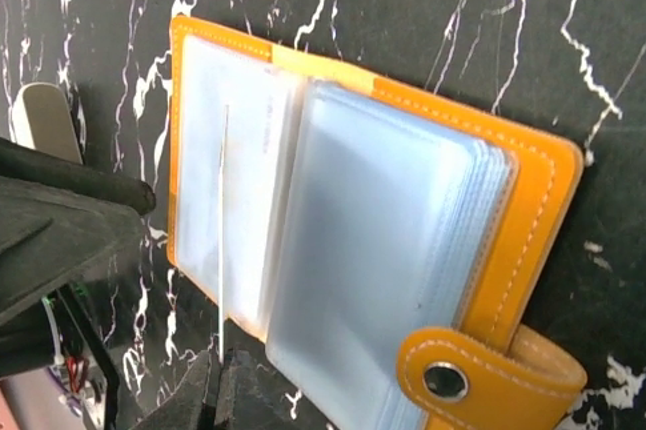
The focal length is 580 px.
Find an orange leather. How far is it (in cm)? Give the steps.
Location: (524, 385)
Edge pixels: (416, 332), (559, 420)
Span in pixels = sqrt((559 - 416)**2 + (420 - 332)**2) = 168 px
Actual span ~ 3.3 cm
Depth = focal length * actual span / span in pixels = 580 * 3.3 / 168 = 11.4 cm
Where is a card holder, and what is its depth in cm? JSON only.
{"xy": [390, 203], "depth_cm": 14.2}
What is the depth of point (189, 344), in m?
0.284
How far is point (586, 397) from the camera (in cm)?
12.3
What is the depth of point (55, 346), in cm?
44.8
